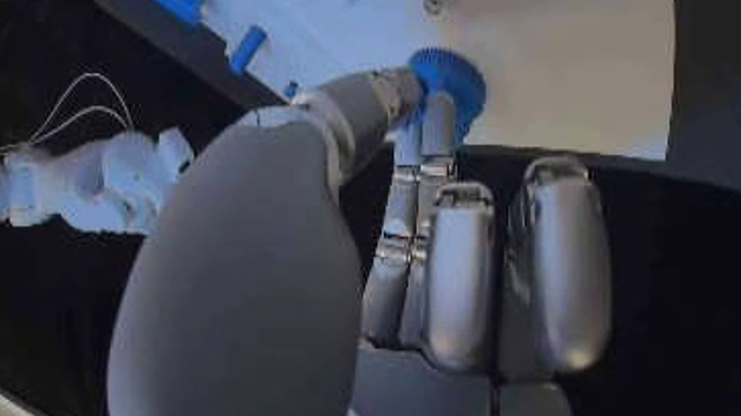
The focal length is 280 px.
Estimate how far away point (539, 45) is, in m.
0.114
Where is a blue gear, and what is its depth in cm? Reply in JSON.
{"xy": [446, 72], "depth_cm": 16.0}
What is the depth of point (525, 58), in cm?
12.7
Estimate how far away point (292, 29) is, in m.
0.221
